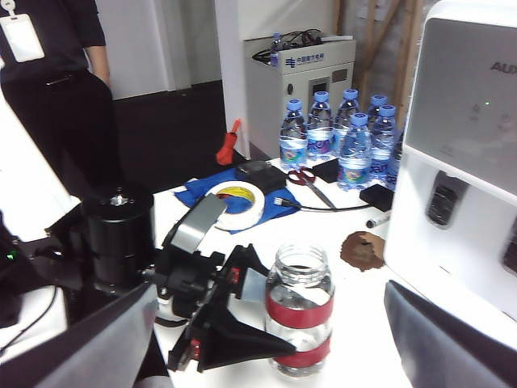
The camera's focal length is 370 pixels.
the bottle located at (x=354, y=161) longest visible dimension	6.6 inches.
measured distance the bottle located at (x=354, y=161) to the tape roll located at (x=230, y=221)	11.8 inches.
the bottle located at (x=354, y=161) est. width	2.4 inches.
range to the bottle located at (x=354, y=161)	30.9 inches.
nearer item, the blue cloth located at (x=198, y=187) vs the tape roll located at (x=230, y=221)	The tape roll.
